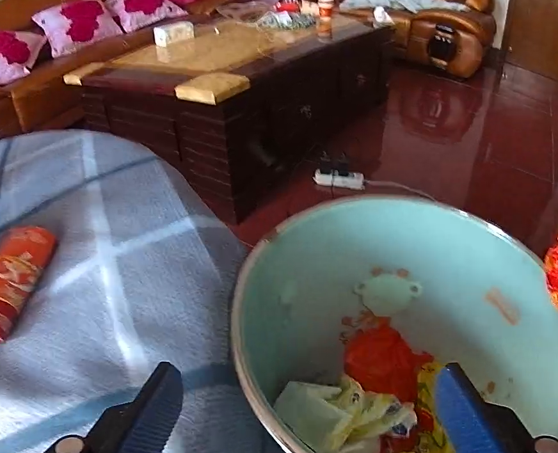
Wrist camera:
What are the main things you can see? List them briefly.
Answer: basin, wrappers, red packet, checked cloth, wooden table, pink cushions, power strip
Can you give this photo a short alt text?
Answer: Pale green basin holding colourful wrappers indoors
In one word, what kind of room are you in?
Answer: Lounge
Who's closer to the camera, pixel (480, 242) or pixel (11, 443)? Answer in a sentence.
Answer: Comparing how far pixel (480, 242) and pixel (11, 443) are from the camera, the nearer is pixel (11, 443).
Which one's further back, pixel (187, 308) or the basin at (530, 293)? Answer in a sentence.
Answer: Ranking pixel (187, 308) and the basin at (530, 293) by depth, the farther comes out as the basin at (530, 293).
